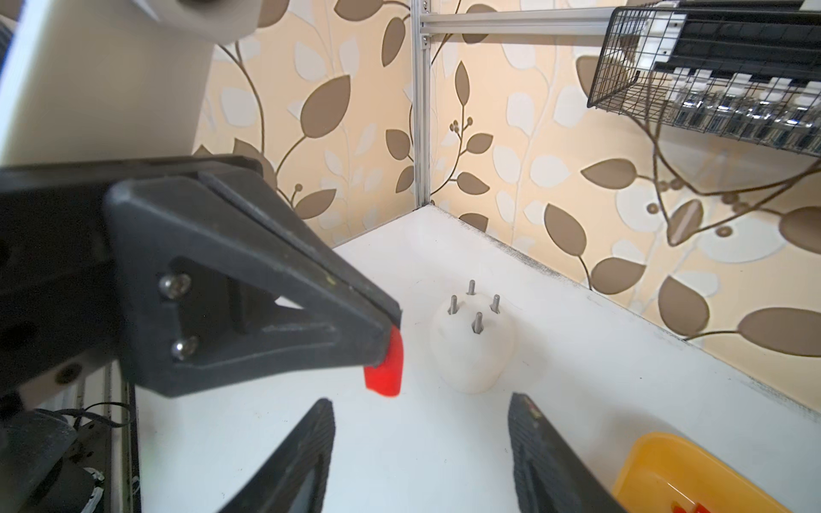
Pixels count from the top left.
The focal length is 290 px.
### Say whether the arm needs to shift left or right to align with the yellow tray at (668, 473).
right

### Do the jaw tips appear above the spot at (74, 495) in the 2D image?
yes

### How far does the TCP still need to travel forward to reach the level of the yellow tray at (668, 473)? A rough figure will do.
roughly 13cm

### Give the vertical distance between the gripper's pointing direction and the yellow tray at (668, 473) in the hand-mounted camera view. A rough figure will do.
down: 27cm

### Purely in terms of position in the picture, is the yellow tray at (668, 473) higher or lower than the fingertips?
lower

